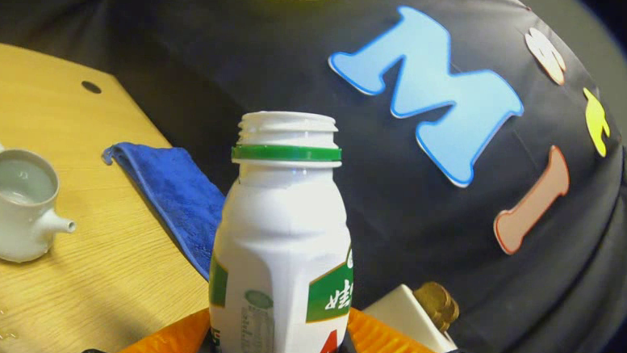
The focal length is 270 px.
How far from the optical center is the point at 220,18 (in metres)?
0.422

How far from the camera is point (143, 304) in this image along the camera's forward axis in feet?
0.587

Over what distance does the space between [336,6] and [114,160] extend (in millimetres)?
517

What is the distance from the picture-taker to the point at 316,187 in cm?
8.5

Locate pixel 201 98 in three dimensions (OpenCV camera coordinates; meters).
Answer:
(-0.212, -0.178, 0.445)

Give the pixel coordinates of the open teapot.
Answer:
(14,211)

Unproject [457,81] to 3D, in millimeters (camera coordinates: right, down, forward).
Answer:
(282, -208, 408)

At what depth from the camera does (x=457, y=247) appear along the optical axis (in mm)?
451

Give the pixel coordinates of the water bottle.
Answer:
[280, 263]

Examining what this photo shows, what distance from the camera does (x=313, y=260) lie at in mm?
76

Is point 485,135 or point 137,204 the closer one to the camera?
point 137,204

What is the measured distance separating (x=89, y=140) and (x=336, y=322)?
1.501ft

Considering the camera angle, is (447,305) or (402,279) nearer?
(447,305)

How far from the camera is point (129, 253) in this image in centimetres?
21.9

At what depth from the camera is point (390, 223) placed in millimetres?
442

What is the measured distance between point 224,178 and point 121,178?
194 millimetres

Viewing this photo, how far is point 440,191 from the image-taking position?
0.430 metres

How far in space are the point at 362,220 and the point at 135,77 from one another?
617mm
